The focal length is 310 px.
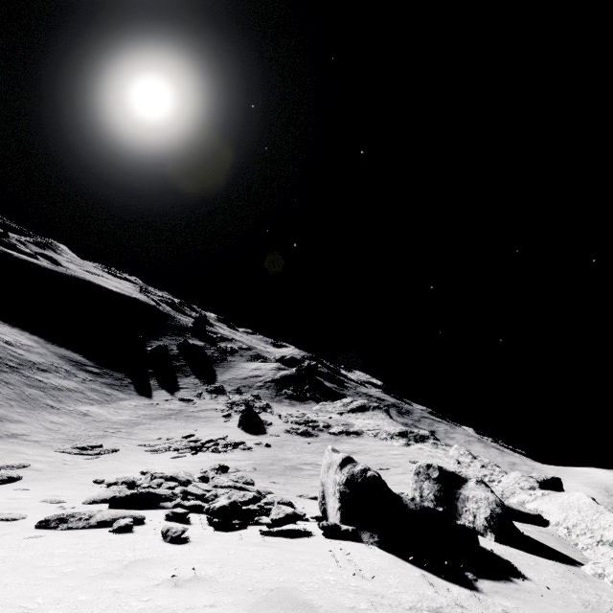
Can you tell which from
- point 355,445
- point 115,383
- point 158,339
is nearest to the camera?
point 355,445

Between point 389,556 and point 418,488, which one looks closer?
point 389,556

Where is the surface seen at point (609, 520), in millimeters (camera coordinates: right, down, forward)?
(10578, 7470, 10695)

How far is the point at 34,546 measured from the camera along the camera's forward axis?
17.6 ft

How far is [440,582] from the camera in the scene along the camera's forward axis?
5.22m

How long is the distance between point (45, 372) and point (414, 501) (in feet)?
135

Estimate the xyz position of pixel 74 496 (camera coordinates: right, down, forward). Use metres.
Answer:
(-8.29, 6.78, 10.94)

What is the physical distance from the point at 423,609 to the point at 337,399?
43.6 meters

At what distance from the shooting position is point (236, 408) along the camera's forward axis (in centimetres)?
3669

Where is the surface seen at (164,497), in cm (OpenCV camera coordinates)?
(-434, 583, 936)

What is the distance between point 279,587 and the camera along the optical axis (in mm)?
4051

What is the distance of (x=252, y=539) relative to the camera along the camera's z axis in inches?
251

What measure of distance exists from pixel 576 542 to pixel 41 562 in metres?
15.5

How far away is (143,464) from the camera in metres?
18.2

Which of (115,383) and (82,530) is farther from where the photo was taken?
(115,383)

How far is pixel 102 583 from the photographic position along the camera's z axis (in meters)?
3.90

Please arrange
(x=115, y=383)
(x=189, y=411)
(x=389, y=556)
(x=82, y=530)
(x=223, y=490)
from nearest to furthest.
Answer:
(x=389, y=556) < (x=82, y=530) < (x=223, y=490) < (x=189, y=411) < (x=115, y=383)

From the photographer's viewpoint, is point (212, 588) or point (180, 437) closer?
point (212, 588)

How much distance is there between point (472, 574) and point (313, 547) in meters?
3.04

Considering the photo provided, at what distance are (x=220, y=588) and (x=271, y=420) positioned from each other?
3080 cm

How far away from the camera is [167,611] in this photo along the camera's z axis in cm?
334

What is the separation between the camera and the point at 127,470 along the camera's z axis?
1658 centimetres

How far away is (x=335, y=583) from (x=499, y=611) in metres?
2.55
